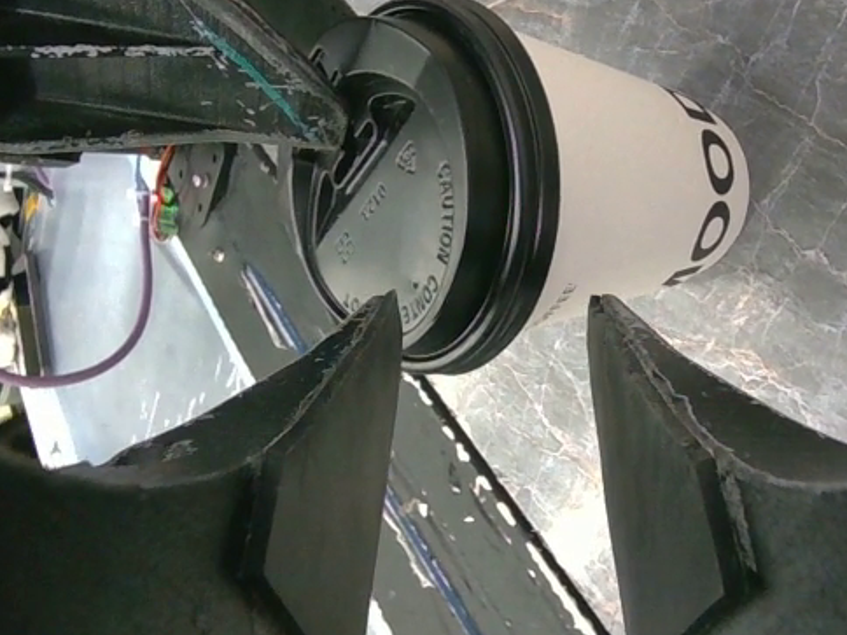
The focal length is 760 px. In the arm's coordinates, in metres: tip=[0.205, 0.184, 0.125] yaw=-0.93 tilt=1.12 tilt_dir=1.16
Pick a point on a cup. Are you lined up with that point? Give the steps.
Cup: pixel (532, 184)
Where the gripper would land if lowered straight down: (517, 308)
Error right in the picture ≈ 0.005 m
Error up in the picture ≈ 0.025 m
Picture right, in the arm's axes = (cos(yaw), sin(yaw)) = (cos(-0.93), sin(-0.93)) = (0.598, -0.802)
Picture up, in the arm's axes = (-sin(yaw), cos(yaw)) = (0.802, 0.598)
Move = error right × picture right + error up × picture up = 0.005 × (0.598, -0.802) + 0.025 × (0.802, 0.598) = (0.023, 0.011) m
Goal = tip + move = (0.205, 0.184) + (0.023, 0.011) = (0.228, 0.195) m
Length of the move = √(0.023² + 0.011²) = 0.025 m
Lined up (within 0.02 m)? 0.025 ≥ 0.02, so no
